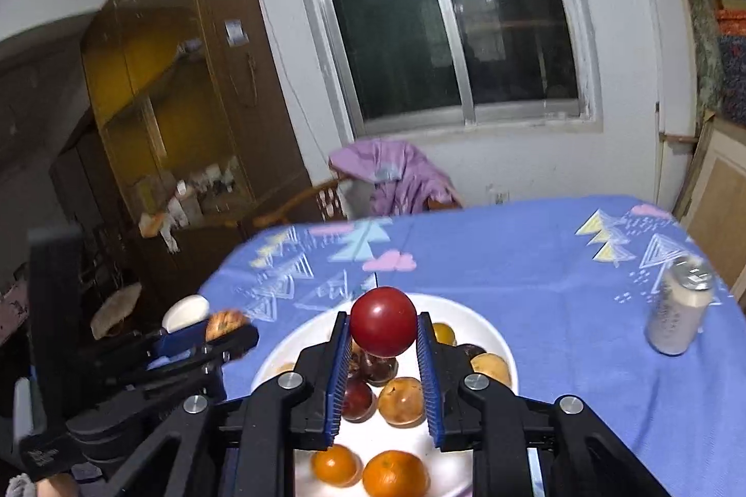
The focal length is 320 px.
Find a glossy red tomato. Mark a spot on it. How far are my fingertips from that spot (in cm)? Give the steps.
Where the fingertips would meet: pixel (387, 329), depth ≈ 12.9 cm
Glossy red tomato: pixel (383, 316), depth ≈ 11.3 cm
Forward = object depth - fingertip depth = 11.3 - 12.9 = -1.6 cm
Right of the fingertips ≈ -0.2 cm
Down from the fingertips ≈ -0.9 cm
Total distance = √(forward² + right² + down²) = √((-1.6)² + (-0.2)² + (-0.9)²) = 1.8 cm
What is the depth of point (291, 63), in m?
1.240
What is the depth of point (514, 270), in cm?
40.2
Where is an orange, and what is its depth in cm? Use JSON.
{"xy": [395, 479], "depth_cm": 17.2}
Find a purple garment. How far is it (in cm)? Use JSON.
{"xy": [403, 177], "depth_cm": 105.8}
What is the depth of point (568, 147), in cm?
111.5
